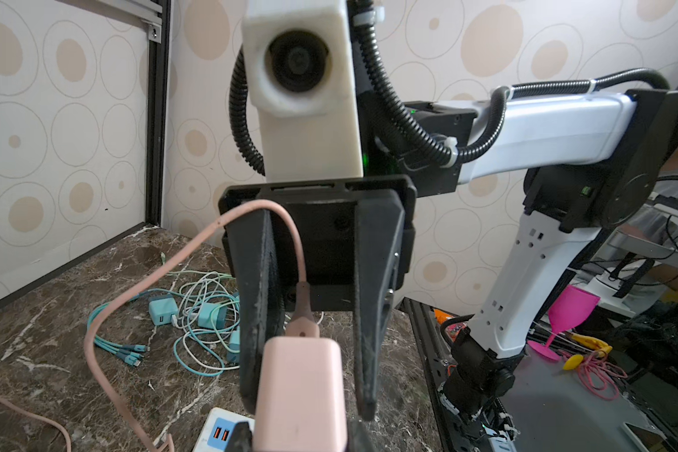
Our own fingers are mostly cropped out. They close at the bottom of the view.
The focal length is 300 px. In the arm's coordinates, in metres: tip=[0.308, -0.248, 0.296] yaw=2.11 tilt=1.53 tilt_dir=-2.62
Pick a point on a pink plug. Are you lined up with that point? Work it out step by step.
Pink plug: pixel (299, 415)
Where the gripper would land if it went straight down: (297, 435)
Gap right in the picture ≈ -0.004 m
Gap up in the picture ≈ -0.007 m (measured parallel to the ground, though from here the point appears above the landing spot)
Picture right, in the arm's axes = (cos(yaw), sin(yaw)) = (cos(2.11), sin(2.11)) = (-0.513, 0.858)
Picture up, in the arm's axes = (-sin(yaw), cos(yaw)) = (-0.858, -0.513)
Move = gap right * picture right + gap up * picture up = -0.004 * (-0.513, 0.858) + (-0.007) * (-0.858, -0.513) = (0.008, 0.000) m
Goal = tip + move = (0.308, -0.248) + (0.008, 0.000) = (0.316, -0.248) m
Length of the move = sqrt(0.008^2 + 0.000^2) = 0.008 m
Lined up (within 0.02 m)? 0.008 < 0.02, so yes
